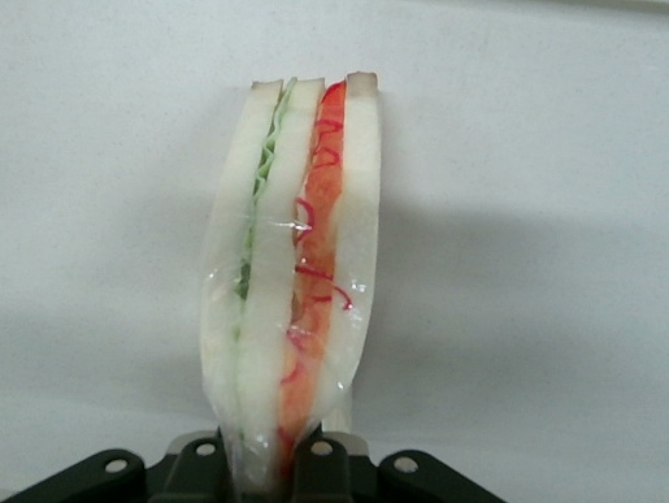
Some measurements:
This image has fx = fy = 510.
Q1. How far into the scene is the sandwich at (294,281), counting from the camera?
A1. 13.0 centimeters

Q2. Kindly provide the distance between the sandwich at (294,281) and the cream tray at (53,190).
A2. 13.6 centimeters

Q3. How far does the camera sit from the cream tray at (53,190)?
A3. 20.6 centimeters

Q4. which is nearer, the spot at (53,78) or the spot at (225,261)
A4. the spot at (225,261)

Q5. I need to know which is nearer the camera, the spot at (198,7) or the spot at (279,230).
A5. the spot at (279,230)

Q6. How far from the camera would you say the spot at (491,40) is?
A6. 19.5 centimeters

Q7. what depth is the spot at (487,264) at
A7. 21.8 centimeters

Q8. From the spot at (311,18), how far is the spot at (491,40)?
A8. 7.0 centimeters

